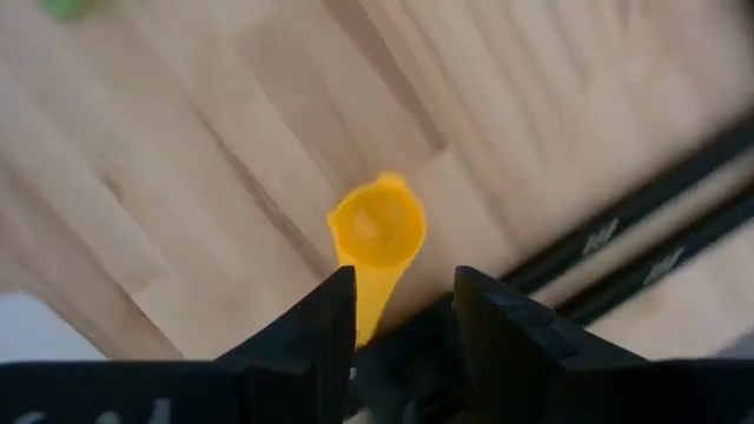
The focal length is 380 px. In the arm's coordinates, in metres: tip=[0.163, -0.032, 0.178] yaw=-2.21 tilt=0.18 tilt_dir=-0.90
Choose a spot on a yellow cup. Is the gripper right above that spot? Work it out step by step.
Yellow cup: at (378, 225)
Spot straight below the gripper: (378, 195)
Gap right in the image ≈ 0.000 m
Gap up in the image ≈ -0.021 m
Image right, in the arm's axes = (cos(yaw), sin(yaw)) = (cos(-2.21), sin(-2.21)) = (-0.597, -0.803)
Image up, in the arm's axes = (-sin(yaw), cos(yaw)) = (0.803, -0.597)
Move = gap right * image right + gap up * image up = 0.000 * (-0.597, -0.803) + (-0.021) * (0.803, -0.597) = (-0.017, 0.013) m
Goal = tip + move = (0.163, -0.032) + (-0.017, 0.013) = (0.146, -0.019) m
Distance to move = sqrt((-0.017)^2 + 0.013^2) = 0.021 m
Lined up (within 0.02 m)? 0.021 >= 0.02, so no
